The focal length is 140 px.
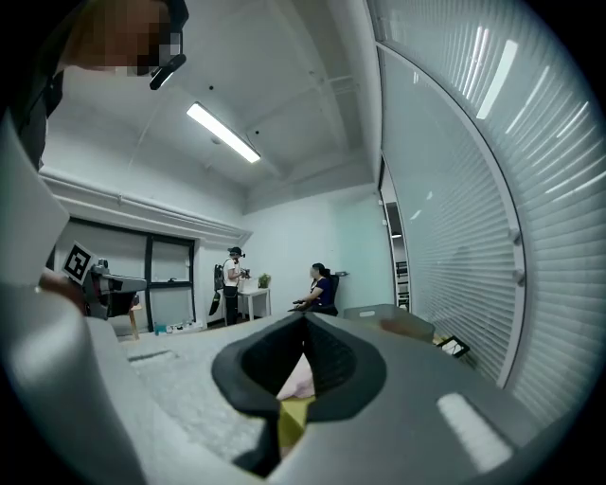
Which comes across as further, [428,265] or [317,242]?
[317,242]

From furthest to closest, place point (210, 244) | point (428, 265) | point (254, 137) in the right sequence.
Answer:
point (210, 244), point (254, 137), point (428, 265)

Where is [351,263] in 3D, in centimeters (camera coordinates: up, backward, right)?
(-33.2, -231.7, 79.9)

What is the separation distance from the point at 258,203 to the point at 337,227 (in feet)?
7.20

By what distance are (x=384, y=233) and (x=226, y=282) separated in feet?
9.21

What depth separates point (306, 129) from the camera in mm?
2262

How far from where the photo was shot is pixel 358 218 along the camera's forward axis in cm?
235.3

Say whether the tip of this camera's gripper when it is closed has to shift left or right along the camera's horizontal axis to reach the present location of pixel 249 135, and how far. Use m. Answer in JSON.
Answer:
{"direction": "left", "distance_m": 1.013}

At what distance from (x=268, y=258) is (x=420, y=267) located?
2.75 metres

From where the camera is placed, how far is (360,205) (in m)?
2.36

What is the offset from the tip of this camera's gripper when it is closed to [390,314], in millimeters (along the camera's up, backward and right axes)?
(-297, -494, 433)

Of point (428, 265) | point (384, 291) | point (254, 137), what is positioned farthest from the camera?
point (254, 137)

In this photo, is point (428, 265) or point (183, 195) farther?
point (183, 195)

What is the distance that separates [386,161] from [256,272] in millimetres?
3178

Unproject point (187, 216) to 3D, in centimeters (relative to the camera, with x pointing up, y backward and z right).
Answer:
(47.2, -202.7, -200.0)

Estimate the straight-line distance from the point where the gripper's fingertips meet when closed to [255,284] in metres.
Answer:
2.97

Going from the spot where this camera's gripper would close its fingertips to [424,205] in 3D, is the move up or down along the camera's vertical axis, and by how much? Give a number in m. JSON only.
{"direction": "up", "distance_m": 0.302}

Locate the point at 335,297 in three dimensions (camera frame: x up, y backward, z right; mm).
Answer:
(-934, -2362, 547)

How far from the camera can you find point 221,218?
10.126ft

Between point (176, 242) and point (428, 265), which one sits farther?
point (176, 242)

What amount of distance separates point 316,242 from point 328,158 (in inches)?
74.69

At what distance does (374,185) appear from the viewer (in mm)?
2287

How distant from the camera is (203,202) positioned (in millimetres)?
2689

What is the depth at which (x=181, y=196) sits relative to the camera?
7.385ft

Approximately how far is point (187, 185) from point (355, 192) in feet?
10.99

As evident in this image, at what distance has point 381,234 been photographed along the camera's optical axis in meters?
2.16

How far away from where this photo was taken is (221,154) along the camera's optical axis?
2.50m
